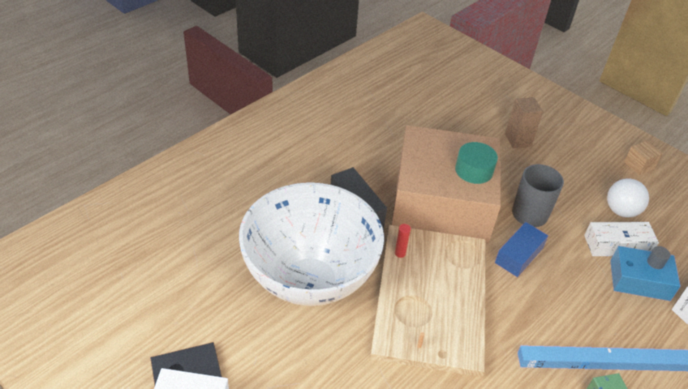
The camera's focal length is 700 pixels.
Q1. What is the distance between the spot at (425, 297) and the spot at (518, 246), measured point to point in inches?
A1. 5.9

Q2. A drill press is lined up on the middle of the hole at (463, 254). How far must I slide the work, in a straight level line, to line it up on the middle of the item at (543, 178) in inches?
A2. 5.6

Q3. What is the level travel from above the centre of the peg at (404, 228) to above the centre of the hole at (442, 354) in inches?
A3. 6.1

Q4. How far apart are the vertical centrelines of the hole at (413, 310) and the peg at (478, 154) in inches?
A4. 8.2

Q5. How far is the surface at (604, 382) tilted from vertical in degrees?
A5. 90

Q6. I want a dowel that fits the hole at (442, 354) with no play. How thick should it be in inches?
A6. 0.4

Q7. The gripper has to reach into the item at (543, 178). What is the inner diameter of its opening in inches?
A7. 2.0

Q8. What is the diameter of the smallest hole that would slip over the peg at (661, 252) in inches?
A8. 0.9

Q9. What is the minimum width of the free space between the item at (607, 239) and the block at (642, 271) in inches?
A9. 0.3

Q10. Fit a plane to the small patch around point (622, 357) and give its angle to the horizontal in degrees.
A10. 0

